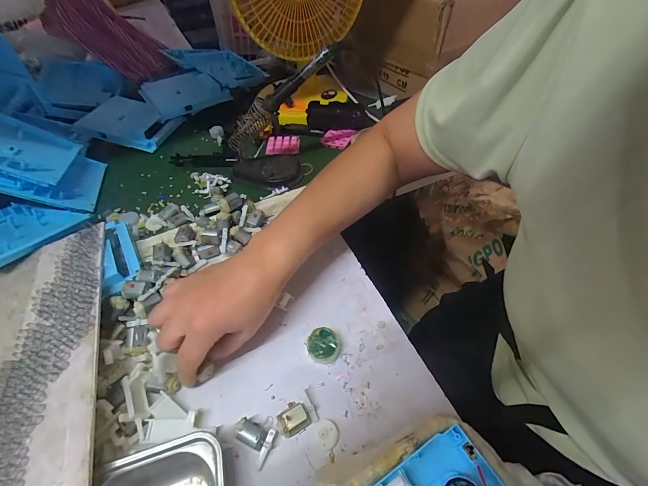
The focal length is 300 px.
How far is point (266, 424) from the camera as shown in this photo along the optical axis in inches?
10.88

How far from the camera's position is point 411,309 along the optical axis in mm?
1015

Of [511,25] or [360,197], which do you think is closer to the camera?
[511,25]

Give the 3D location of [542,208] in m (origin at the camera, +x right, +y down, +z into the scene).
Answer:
(0.150, -0.024, 0.206)

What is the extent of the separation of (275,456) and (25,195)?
1.550 feet

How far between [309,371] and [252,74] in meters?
0.681

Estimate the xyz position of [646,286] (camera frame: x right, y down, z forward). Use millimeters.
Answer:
(186, 25, 173)

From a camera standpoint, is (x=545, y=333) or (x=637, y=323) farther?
(x=545, y=333)

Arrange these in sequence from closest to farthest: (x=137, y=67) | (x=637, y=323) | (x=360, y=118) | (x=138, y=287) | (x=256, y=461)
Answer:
1. (x=637, y=323)
2. (x=256, y=461)
3. (x=138, y=287)
4. (x=360, y=118)
5. (x=137, y=67)

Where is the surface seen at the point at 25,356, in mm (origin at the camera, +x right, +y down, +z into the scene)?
(-267, 101, 269)

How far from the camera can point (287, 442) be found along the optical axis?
26.6cm

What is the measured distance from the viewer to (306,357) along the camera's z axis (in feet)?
1.026

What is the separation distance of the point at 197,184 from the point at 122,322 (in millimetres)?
244

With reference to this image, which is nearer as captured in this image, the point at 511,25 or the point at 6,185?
the point at 511,25

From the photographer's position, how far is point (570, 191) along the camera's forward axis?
192 millimetres

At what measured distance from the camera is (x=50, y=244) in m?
0.365

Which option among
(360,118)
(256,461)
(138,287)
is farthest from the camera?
(360,118)

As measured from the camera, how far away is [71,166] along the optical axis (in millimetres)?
474

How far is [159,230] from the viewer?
1.411ft

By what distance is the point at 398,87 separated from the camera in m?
0.623

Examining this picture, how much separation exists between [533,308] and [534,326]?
0.015m

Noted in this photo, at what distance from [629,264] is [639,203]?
3.6cm

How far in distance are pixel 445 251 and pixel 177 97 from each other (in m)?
0.714
